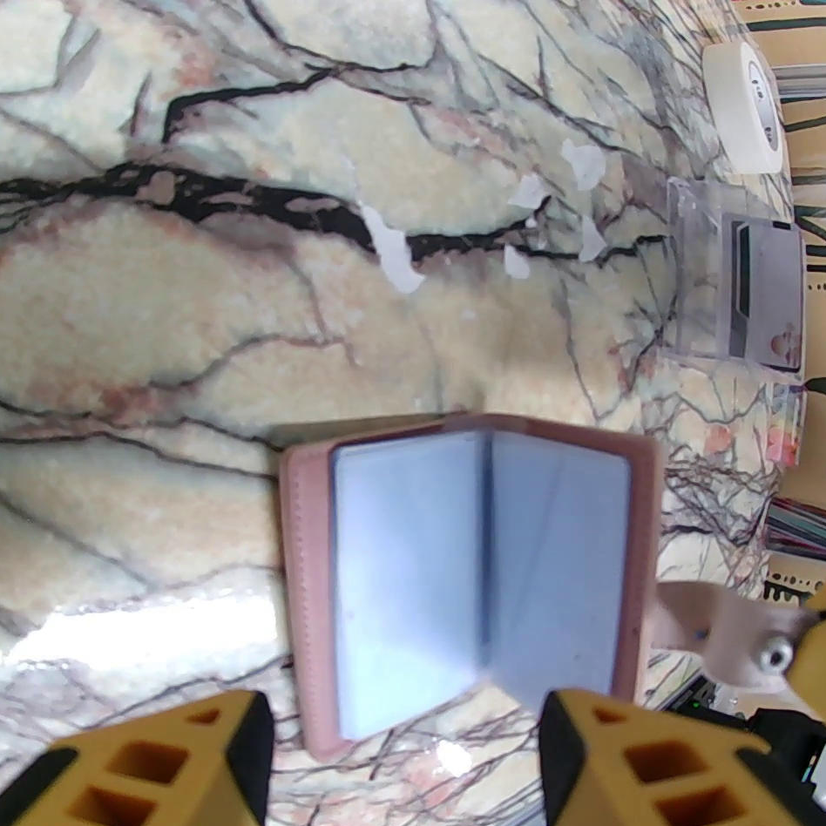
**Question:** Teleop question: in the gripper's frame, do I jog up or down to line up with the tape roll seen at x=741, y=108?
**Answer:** It's up in the gripper's frame.

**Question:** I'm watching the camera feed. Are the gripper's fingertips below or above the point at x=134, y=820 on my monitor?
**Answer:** The gripper's fingertips appear above the point at x=134, y=820 in the frame.

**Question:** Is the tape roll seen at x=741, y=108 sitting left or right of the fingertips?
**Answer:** It's right for the tape roll seen at x=741, y=108.

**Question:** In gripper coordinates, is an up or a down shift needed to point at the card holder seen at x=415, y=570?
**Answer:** Move the gripper down.

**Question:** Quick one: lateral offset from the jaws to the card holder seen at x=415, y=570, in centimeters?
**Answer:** Approximately 1.1 centimeters right.

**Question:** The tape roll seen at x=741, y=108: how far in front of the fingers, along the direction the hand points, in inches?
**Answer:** Still 12.7 inches.

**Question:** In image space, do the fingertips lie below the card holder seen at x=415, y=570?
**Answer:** Yes.

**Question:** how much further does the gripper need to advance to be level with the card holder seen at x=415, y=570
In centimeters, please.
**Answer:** Close to 7.2 centimeters.

